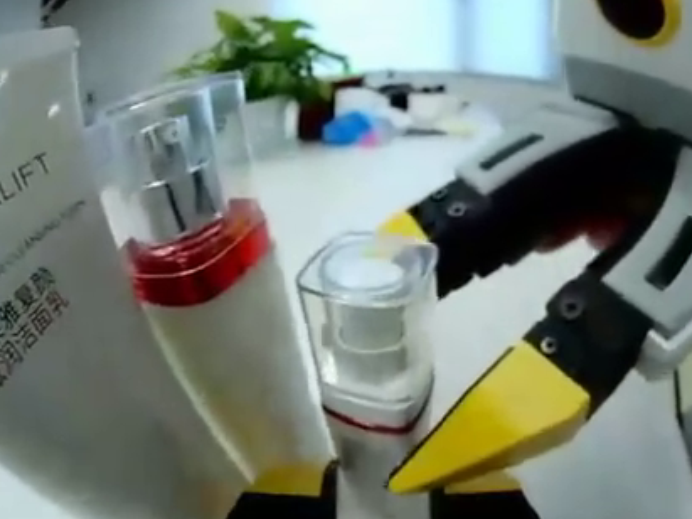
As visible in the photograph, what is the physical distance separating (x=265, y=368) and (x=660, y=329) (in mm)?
99

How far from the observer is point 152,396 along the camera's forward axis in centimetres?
6.5

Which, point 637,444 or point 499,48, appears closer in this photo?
point 637,444

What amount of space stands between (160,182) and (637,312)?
0.109m

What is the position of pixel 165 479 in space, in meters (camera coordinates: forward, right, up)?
(0.062, -0.042, -0.048)

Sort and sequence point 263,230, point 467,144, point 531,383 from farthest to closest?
point 467,144 > point 263,230 > point 531,383

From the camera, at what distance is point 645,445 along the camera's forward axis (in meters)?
0.124

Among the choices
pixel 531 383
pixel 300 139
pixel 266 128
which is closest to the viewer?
pixel 531 383

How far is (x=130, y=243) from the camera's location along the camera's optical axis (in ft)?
0.228

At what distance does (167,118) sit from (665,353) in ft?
0.389

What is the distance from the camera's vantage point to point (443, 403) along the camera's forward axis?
178 millimetres

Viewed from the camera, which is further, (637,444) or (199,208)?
(637,444)

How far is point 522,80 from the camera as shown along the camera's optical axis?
5.630 ft

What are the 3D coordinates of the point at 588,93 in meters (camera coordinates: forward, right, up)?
(0.092, 0.081, 0.061)

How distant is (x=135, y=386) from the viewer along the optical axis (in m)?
0.061

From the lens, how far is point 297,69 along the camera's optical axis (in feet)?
2.466

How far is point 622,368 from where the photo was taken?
2.21 inches

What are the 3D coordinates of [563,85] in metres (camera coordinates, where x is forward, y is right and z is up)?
(1.661, 1.250, 1.093)

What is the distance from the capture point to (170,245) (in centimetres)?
7.4

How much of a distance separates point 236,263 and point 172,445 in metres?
0.046

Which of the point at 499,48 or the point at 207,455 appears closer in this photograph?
the point at 207,455

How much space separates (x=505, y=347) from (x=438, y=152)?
0.528 meters

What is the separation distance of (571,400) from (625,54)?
9.6cm
